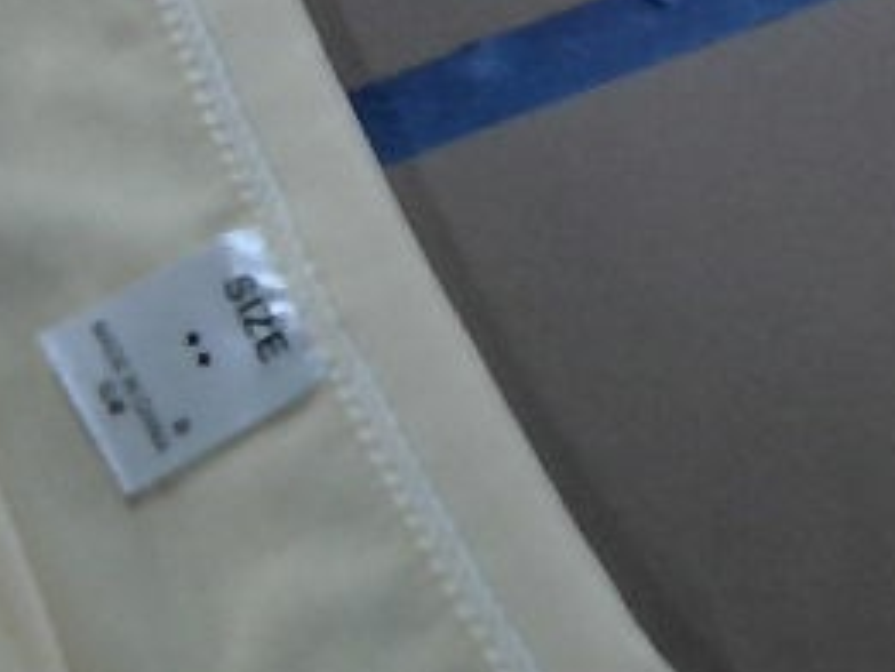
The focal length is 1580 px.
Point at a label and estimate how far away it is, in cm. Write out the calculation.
Pixel: (173, 368)
Opposite edges: (79, 418), (291, 306)
Size in the image = √((291 - 79)² + (418 - 306)²) = 240 px
True size ≈ 2.7 cm
Depth = focal length × true size / size in the image = 1580 × 2.7 / 240 = 17.8 cm
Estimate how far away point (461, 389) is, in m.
0.175
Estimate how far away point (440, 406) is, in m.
0.175
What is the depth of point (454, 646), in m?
0.169
